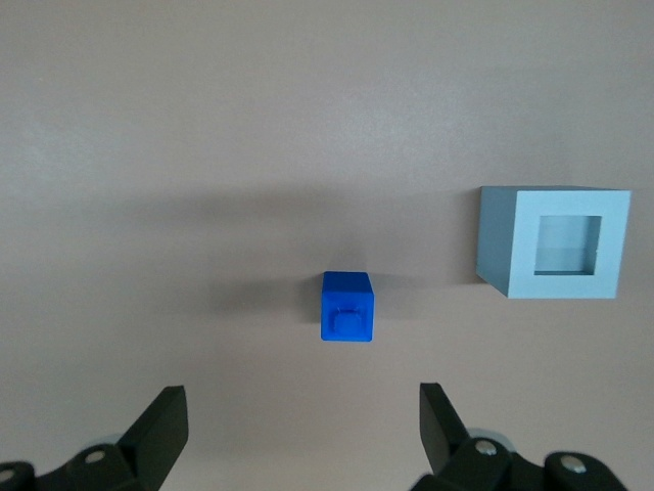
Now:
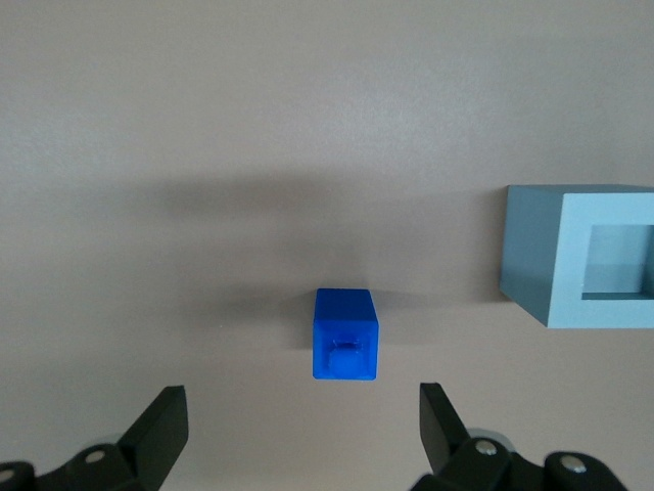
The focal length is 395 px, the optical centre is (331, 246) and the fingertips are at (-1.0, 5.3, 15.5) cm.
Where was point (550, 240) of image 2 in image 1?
[508, 228]
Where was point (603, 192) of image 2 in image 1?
[549, 190]
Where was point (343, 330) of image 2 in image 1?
[345, 300]
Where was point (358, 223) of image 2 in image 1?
[357, 217]
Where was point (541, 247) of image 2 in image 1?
[503, 234]
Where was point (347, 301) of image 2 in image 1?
[349, 278]
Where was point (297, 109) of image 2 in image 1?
[309, 124]
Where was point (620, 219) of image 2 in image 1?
[563, 211]
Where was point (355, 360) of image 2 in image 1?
[355, 323]
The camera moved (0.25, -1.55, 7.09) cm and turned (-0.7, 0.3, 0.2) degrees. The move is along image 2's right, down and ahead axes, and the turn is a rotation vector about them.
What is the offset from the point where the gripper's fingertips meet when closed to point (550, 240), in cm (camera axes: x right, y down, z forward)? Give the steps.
Match in image 1: (508, 228)
Lens distortion: small
With the camera's turn undone = (508, 228) rotated by (0.7, -0.3, -0.2) degrees = (506, 223)
Shift in x = 506 - 550 = -44 px
Pixels from centre = 506 - 331 = 175 px
Depth = (focal length * move right - pixels from centre * move ahead) / shift = (395 * 0.25 - 175 * 7.09) / (-44) = (98.75 - 1240.75) / (-44) = -1142 / (-44) = 26.0 cm
Right of the camera = (x - centre x) * depth / focal length = (550 - 331) * 26.0 / 395 = 14.4 cm
Down from the camera = (y - centre y) * depth / focal length = (240 - 246) * 26.0 / 395 = -0.4 cm
Offset = (right, down, depth) - fingertips = (14.4, -0.4, 26.0) - (-1.0, 5.3, 15.5) = (15.4, -5.7, 10.5) cm
Is that point where the fingertips would close? no
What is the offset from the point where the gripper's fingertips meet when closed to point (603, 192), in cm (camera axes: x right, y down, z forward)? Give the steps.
Match in image 1: (549, 190)
Lens distortion: small
With the camera's turn undone = (549, 190) rotated by (0.7, -0.3, -0.2) degrees = (546, 184)
Shift in x = 546 - 603 = -57 px
Pixels from centre = 546 - 331 = 215 px
Depth = (focal length * move right - pixels from centre * move ahead) / shift = (395 * 0.25 - 215 * 7.09) / (-57) = (98.75 - 1524.35) / (-57) = -1425.6 / (-57) = 25.0 cm
Right of the camera ~ 17.5 cm
Down from the camera ~ -3.4 cm
Offset = (right, down, depth) - fingertips = (17.5, -3.4, 25.0) - (-1.0, 5.3, 15.5) = (18.5, -8.7, 9.5) cm
Is that point where the fingertips would close? no
